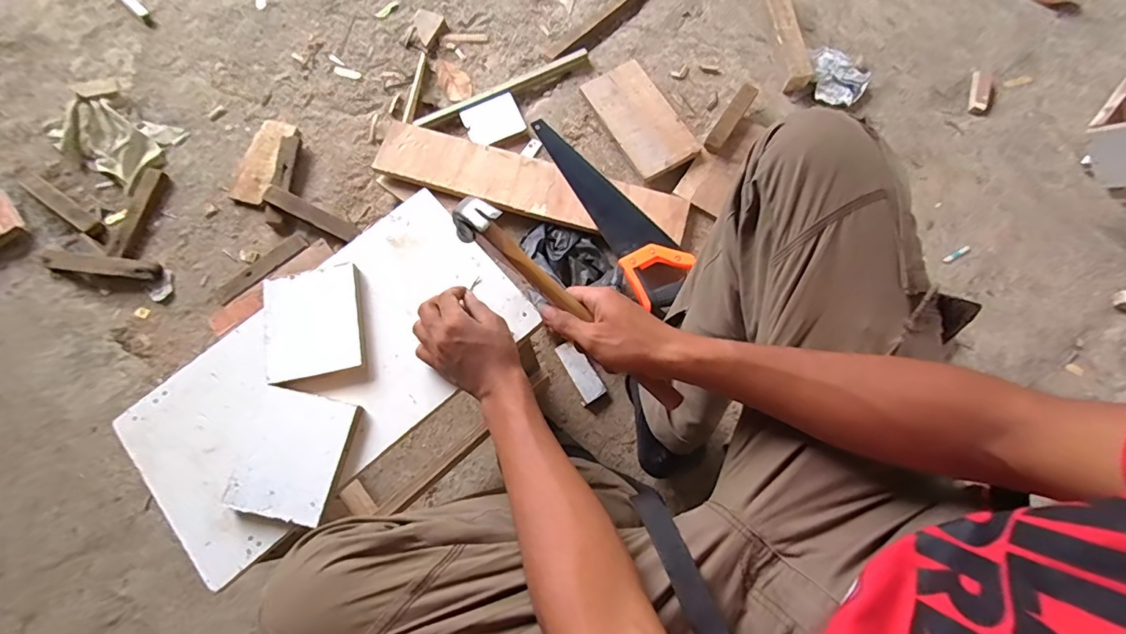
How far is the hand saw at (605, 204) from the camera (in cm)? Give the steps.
Edges: (530, 125), (690, 270)
Real span: about 36.5 cm
Span in the image = sqrt((690 - 530)^2 + (270 - 125)^2) = 216 px
Focal length: about 490 px
Distance = focal length * real span / span in the image = 490 * 36.5 / 216 = 82.8 cm
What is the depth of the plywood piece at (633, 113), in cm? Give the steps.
Edges: (608, 71), (676, 169)
Real span: about 21.5 cm
Span in the image = sqrt((676 - 608)^2 + (169 - 71)^2) = 119 px
Distance = focal length * real span / span in the image = 490 * 21.5 / 119 = 88.5 cm
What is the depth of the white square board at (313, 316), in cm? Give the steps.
Edges: (312, 270), (312, 377)
Real span: about 11.8 cm
Span in the image = 377 - 270 = 107 px
Distance = focal length * real span / span in the image = 490 * 11.8 / 107 = 54.0 cm
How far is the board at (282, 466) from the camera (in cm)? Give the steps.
Edges: (313, 394), (268, 518)
Real span: about 13.5 cm
Span in the image = sqrt((313 - 268)^2 + (518 - 394)^2) = 132 px
Distance = focal length * real span / span in the image = 490 * 13.5 / 132 = 50.1 cm
